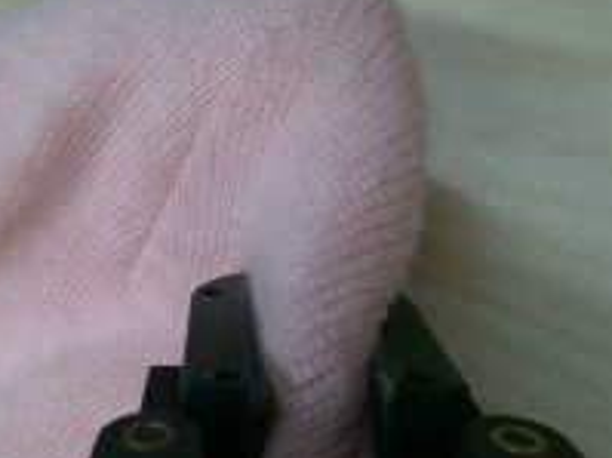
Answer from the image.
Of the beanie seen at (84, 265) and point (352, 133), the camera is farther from the beanie seen at (84, 265).
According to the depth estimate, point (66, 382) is 12.1cm from the camera.
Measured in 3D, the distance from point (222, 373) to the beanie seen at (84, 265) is 6.1cm.
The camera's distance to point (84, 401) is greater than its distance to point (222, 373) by 4.0cm.
